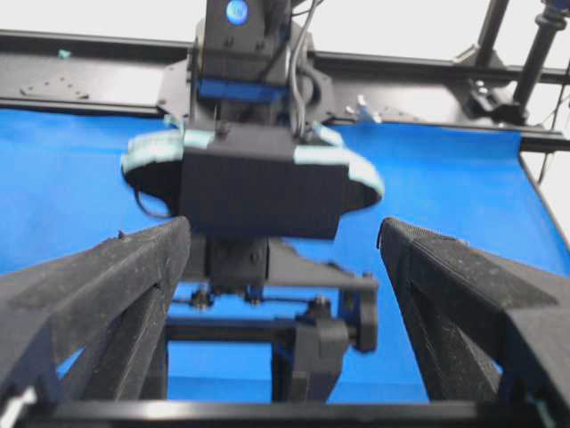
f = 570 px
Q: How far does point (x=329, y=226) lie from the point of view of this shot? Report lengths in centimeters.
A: 23.6 centimeters
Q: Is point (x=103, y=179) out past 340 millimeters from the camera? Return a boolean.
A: true
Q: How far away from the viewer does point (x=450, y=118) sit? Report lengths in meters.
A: 0.679 meters
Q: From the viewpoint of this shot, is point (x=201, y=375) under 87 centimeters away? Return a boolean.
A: true
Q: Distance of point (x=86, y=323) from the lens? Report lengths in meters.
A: 0.101 meters
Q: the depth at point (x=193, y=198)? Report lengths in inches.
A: 9.0 inches
